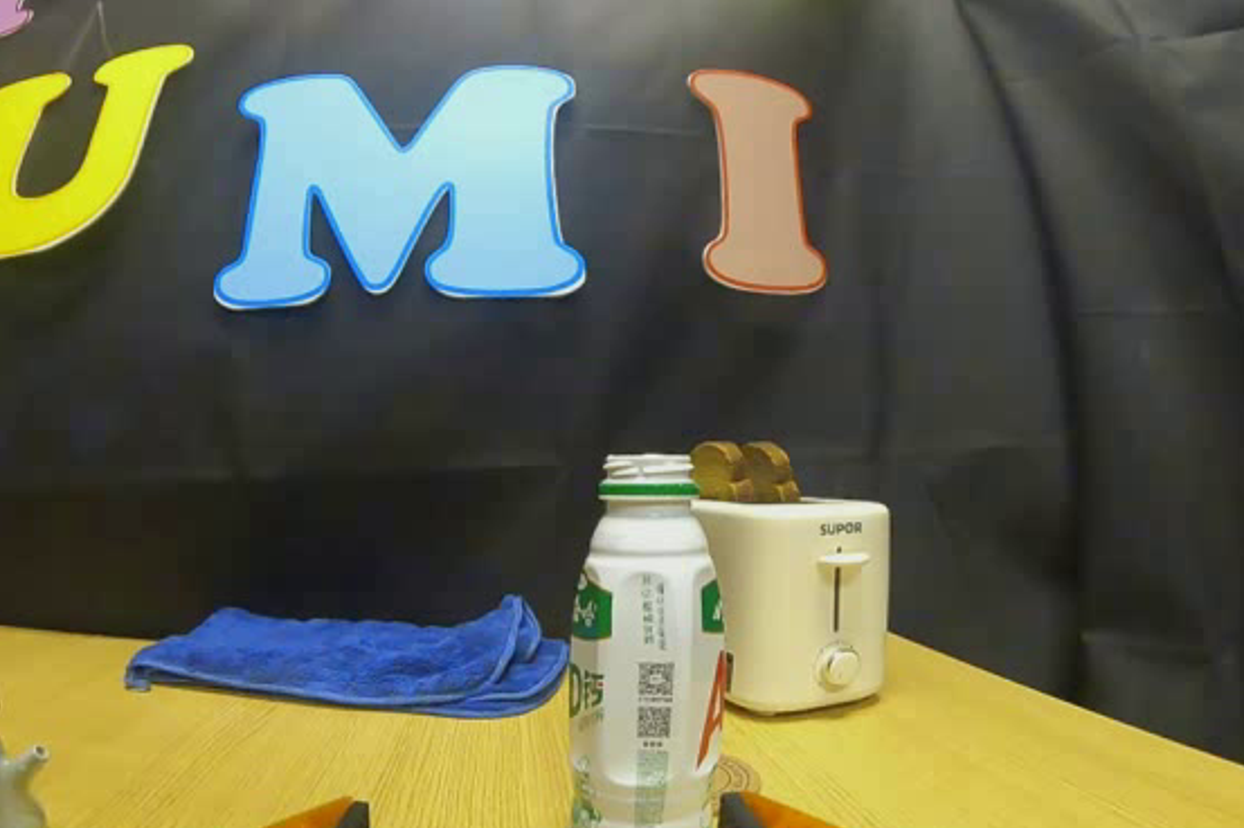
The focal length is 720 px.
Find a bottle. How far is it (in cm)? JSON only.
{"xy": [644, 676], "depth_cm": 26.2}
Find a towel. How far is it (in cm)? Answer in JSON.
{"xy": [347, 664], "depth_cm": 52.9}
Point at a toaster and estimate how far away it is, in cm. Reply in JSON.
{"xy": [808, 597], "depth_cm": 46.1}
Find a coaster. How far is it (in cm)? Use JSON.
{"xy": [736, 777], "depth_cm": 37.5}
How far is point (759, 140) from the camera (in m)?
0.671
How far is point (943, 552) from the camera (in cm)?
70.3
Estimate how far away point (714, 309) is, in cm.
67.7
